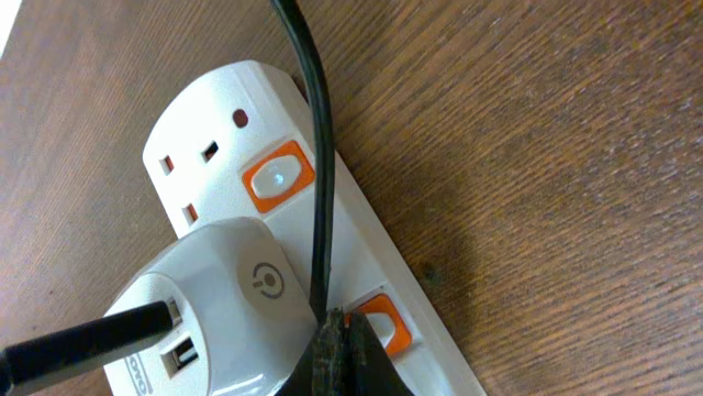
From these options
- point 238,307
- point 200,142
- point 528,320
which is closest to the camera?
point 238,307

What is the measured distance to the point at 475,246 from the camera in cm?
10.9

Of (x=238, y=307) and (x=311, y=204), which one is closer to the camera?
(x=238, y=307)

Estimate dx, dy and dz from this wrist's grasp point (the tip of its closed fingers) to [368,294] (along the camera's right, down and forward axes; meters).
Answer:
(0.006, -0.007, 0.007)

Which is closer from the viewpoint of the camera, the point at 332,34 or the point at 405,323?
the point at 405,323

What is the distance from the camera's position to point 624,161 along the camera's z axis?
90mm

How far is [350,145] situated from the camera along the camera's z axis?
127 mm

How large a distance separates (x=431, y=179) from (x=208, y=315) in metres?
0.075

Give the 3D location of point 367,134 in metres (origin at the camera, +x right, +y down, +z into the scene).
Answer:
(0.007, -0.021, 0.124)

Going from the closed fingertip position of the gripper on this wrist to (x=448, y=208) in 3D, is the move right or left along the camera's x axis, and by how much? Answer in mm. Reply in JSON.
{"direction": "right", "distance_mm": 32}

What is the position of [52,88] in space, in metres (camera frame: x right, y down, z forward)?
(-0.198, -0.072, 0.236)

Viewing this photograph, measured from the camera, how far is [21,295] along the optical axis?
27.9cm

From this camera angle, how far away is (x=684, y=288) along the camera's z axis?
86mm

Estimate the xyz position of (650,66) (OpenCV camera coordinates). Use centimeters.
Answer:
(7.4, -3.2, 8.7)

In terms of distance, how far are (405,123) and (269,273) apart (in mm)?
65

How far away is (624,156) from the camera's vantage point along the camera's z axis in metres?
0.090

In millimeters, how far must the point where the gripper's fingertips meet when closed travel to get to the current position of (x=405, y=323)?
17

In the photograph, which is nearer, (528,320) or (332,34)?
(528,320)

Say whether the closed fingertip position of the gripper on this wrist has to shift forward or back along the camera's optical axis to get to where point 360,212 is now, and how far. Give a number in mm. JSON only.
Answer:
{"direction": "forward", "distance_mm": 18}

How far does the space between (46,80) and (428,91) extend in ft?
0.872

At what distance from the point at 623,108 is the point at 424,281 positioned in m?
0.072

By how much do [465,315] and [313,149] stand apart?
7.1cm

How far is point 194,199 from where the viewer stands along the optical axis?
13.1 centimetres

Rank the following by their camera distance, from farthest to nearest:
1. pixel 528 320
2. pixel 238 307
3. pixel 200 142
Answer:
pixel 200 142, pixel 528 320, pixel 238 307

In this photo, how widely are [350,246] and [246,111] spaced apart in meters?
0.058

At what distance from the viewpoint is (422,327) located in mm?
100

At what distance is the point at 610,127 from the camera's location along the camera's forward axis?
91 mm
